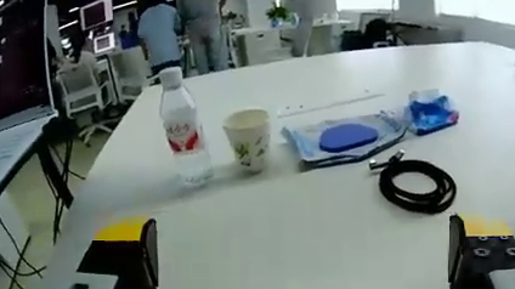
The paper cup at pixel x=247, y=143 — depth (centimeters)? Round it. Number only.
36

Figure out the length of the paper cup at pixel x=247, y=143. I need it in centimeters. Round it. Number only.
9

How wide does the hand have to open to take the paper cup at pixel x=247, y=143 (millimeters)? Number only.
57

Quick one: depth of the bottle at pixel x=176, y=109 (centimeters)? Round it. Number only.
32

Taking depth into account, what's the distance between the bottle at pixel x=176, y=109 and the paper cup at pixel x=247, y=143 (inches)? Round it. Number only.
4

